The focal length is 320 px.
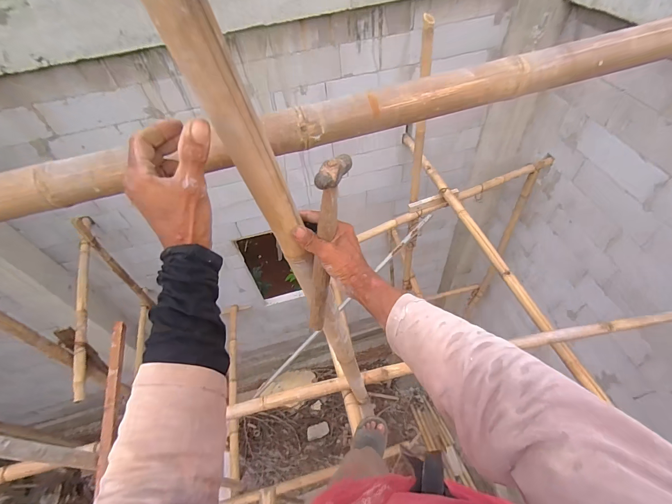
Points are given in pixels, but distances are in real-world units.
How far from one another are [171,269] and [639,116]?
7.012 ft

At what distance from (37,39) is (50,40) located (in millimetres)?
46

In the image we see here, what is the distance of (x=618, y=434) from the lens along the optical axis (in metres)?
0.240

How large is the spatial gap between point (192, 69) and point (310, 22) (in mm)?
1732

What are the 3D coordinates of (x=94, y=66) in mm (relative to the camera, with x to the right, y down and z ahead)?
(-1189, -913, 1588)

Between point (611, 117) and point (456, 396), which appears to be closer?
point (456, 396)

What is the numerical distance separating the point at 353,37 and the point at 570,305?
2.328 metres

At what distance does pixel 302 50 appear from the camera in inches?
69.60

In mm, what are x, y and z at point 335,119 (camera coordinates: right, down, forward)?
(0, -204, 498)

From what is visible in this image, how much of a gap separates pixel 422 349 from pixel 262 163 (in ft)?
0.916

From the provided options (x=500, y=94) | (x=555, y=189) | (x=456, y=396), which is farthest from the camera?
(x=555, y=189)

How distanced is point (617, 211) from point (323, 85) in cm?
184.9

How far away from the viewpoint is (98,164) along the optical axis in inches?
18.36

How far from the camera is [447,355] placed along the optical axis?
346 mm

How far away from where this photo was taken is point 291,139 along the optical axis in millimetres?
490

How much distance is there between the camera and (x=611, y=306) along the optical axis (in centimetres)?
204.0

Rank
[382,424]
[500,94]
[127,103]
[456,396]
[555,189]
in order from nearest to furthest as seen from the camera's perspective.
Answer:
[456,396] → [500,94] → [382,424] → [127,103] → [555,189]

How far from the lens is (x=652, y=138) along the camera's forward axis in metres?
1.533

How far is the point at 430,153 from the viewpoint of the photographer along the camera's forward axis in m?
2.729

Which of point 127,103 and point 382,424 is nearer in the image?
point 382,424

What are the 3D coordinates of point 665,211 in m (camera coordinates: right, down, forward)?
(1.628, -0.200, 1.599)

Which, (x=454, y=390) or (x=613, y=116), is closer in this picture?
(x=454, y=390)

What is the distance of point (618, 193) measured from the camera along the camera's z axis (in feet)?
5.885
